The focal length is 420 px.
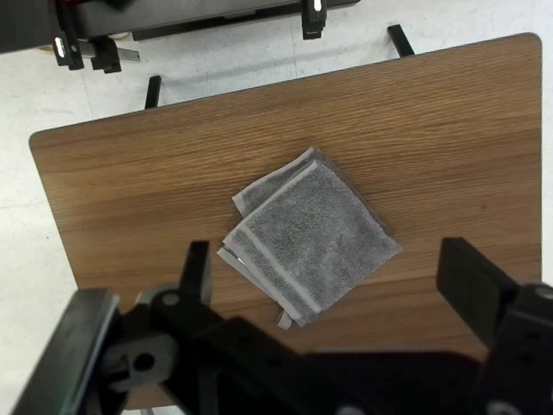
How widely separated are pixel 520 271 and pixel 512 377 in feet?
1.85

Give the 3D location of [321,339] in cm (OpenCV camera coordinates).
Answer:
(6.5, 19.2, 61.8)

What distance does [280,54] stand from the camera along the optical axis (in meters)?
1.17

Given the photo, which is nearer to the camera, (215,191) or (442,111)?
(442,111)

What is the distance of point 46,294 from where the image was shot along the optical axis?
4.780 feet

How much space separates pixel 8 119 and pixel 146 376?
1.45 metres

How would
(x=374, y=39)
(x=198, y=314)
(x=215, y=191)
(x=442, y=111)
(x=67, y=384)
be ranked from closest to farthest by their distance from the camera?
(x=67, y=384) < (x=198, y=314) < (x=442, y=111) < (x=215, y=191) < (x=374, y=39)

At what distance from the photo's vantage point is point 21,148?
1301 millimetres

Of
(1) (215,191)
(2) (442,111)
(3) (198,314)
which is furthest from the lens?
(1) (215,191)

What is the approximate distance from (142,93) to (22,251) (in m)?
0.70

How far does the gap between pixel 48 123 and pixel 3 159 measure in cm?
20.5

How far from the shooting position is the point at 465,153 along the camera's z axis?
0.53 m

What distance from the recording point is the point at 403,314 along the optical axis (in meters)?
0.60

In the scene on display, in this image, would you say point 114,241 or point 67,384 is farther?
point 114,241

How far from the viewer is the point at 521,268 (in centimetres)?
56.9

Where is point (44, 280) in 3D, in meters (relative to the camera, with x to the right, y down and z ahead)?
(-0.811, 0.256, 1.441)

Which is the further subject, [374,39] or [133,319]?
[374,39]

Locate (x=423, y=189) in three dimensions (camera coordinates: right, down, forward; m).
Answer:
(0.185, -0.023, 0.542)

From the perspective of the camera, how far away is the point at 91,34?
1.582 ft

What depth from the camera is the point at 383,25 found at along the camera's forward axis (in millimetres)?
1138

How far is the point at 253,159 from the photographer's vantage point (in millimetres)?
541

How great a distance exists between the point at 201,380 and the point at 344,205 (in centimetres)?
45.5

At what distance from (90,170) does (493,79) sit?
50.9 cm
